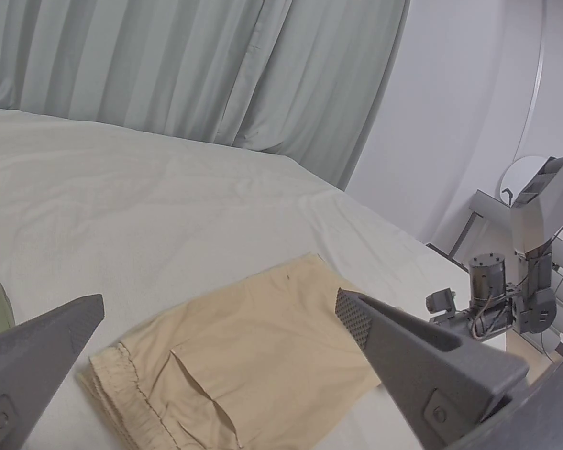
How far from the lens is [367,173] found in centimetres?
216.5

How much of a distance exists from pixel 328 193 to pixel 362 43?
4.034 feet

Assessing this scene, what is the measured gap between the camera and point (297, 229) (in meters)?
0.699

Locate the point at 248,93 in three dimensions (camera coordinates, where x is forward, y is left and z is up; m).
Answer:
(1.191, 0.152, 0.689)

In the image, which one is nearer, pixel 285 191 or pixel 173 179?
pixel 173 179

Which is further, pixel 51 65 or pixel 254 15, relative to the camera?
pixel 254 15

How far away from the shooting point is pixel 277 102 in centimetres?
135.8

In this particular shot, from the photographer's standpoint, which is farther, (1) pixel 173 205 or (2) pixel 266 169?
(2) pixel 266 169

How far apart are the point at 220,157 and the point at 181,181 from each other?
0.429 metres

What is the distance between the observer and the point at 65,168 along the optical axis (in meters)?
0.425

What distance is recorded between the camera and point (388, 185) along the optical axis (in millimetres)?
2113

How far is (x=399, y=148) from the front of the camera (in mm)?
2000

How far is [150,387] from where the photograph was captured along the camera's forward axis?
19.4 centimetres

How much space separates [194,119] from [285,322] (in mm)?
1131

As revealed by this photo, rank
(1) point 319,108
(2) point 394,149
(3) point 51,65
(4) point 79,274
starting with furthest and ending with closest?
(2) point 394,149 > (1) point 319,108 > (3) point 51,65 > (4) point 79,274

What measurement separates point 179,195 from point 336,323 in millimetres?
447

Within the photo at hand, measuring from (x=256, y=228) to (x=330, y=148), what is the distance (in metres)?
1.518

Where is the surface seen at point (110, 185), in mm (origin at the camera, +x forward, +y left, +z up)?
(466, 380, 77)

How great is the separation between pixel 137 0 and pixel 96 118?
0.557m

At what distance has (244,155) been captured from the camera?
1266 mm

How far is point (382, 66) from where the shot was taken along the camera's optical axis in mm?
1750

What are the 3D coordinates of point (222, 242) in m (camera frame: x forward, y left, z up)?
(0.488, 0.116, -0.036)

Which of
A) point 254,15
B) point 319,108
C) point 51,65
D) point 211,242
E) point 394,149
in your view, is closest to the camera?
point 211,242
